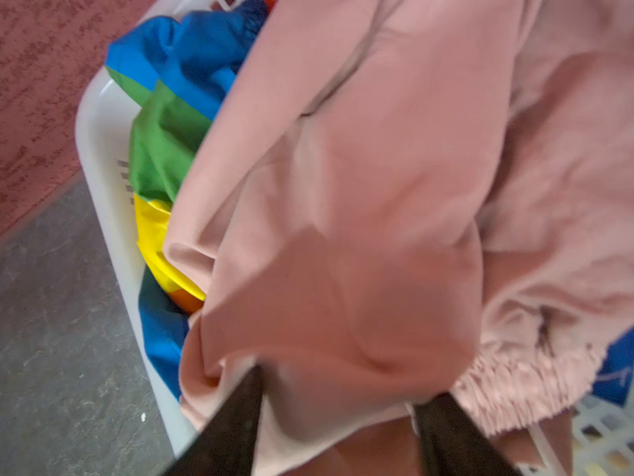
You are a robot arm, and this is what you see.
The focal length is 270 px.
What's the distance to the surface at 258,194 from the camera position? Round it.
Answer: It's 5in away.
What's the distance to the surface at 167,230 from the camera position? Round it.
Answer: It's 6in away.
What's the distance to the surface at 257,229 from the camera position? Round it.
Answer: It's 5in away.
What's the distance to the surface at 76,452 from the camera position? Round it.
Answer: It's 12in away.
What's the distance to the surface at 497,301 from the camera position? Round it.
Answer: It's 4in away.
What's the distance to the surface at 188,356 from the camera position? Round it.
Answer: It's 5in away.
